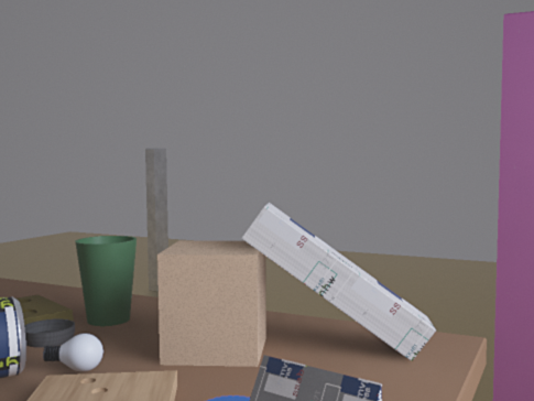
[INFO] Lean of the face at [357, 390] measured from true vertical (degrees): 31
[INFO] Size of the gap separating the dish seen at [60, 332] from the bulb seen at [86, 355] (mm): 61
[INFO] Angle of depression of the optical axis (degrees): 5
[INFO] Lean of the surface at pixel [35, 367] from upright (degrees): 90
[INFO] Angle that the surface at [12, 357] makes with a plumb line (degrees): 16
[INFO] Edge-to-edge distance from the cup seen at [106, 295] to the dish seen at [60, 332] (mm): 31
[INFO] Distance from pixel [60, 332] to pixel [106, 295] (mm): 71
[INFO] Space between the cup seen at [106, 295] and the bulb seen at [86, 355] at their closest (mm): 115
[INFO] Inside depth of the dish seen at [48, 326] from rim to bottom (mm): 11
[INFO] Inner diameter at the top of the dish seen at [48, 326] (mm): 48
